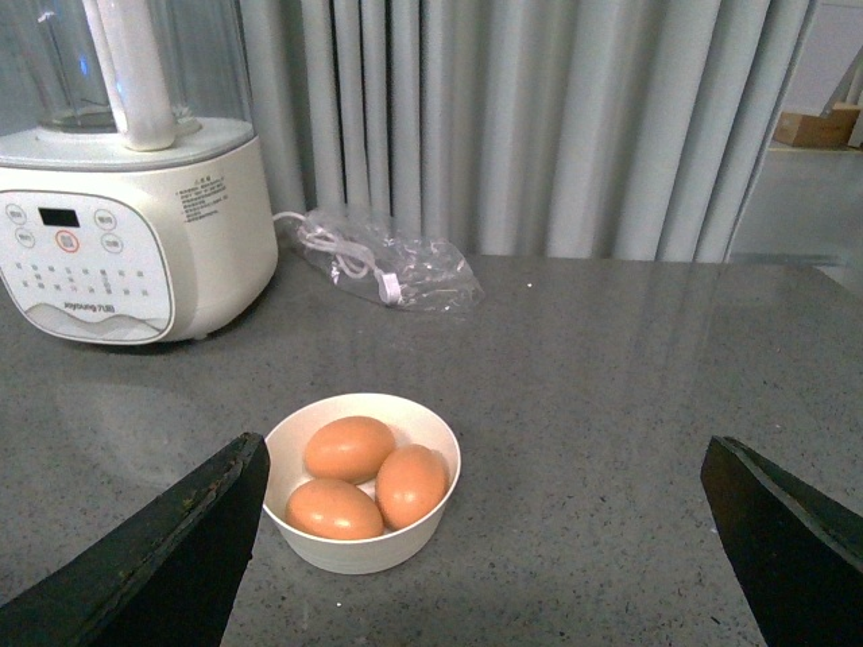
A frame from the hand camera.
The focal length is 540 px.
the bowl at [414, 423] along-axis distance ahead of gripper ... 19.9 centimetres
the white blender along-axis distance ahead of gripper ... 30.7 centimetres
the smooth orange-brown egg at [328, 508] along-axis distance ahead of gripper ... 12.2 centimetres
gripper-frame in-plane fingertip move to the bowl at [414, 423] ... left 2.0 centimetres; down 16.0 centimetres
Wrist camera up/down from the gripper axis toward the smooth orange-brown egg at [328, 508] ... down
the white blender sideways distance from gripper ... left 22.9 centimetres
